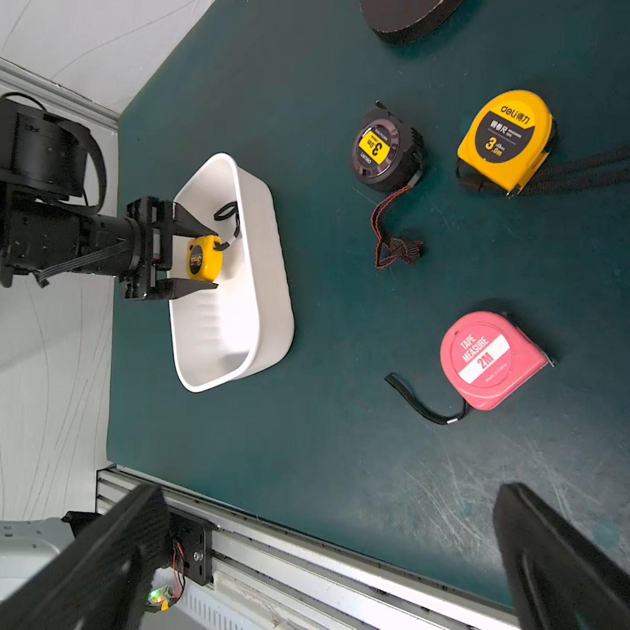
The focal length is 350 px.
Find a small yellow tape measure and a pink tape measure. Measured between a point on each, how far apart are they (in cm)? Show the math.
Small yellow tape measure: pixel (505, 147), depth ~ 24.9 cm
Pink tape measure: pixel (491, 357), depth ~ 24.3 cm
Gap across the image ~ 13.8 cm
Depth gap = 24.9 - 24.3 = 0.6 cm
Total distance = sqrt(gap across the image**2 + depth gap**2) = sqrt(13.8**2 + 0.6**2) = 13.8 cm
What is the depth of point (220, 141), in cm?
52.6
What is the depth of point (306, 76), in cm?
42.2
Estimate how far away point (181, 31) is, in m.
0.645
